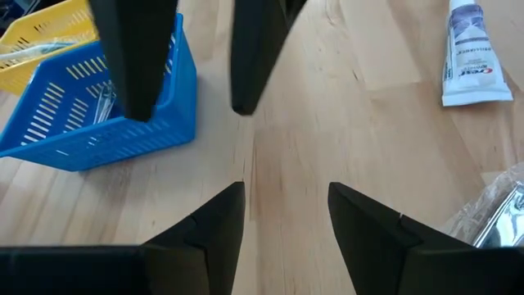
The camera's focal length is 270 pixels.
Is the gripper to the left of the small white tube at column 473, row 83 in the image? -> yes
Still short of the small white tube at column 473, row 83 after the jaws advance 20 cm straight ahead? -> no
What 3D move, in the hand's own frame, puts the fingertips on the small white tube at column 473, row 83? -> 12.9 cm right, then 3.8 cm up, then 8.3 cm forward
